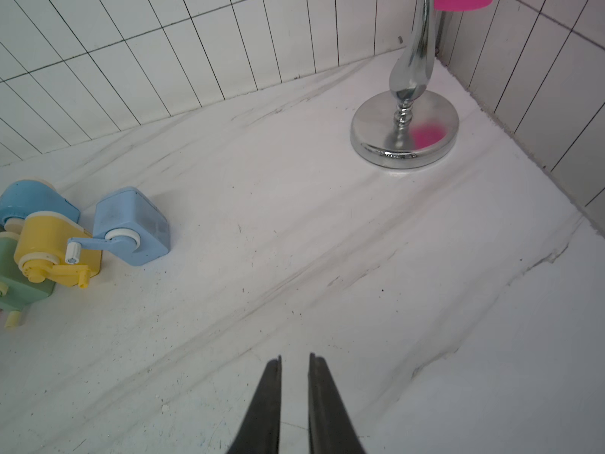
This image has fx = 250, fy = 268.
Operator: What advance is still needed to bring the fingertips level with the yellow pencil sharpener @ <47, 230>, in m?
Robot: 0.211 m
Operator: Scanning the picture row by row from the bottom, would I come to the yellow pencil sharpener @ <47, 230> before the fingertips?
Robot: no
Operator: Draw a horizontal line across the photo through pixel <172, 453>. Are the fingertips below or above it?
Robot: above
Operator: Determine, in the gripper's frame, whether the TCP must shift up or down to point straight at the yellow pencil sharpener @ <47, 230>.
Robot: down
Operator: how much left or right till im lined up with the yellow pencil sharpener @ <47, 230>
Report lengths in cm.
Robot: 30.6 cm left
